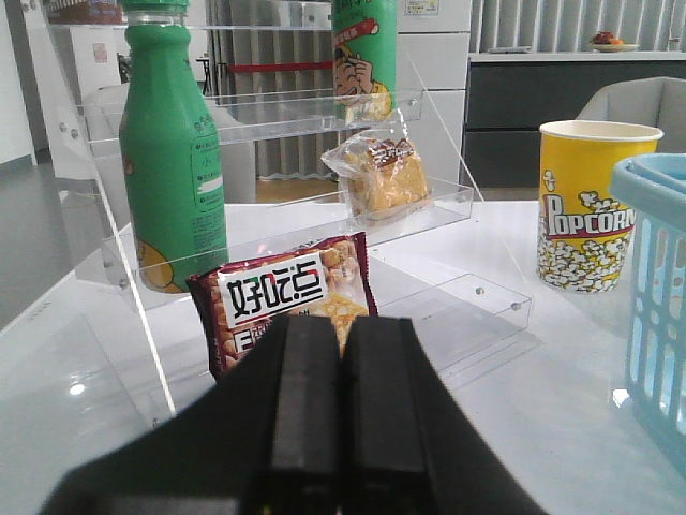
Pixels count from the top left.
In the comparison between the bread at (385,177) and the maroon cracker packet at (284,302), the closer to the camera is the maroon cracker packet.
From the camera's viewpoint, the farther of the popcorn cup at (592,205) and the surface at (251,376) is the popcorn cup at (592,205).
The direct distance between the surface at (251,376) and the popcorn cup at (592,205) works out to 0.53 m.
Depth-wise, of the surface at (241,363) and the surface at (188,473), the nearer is the surface at (188,473).
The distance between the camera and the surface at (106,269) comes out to 0.41 m.
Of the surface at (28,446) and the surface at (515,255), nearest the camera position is the surface at (28,446).
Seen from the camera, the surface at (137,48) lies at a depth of 0.33 m.
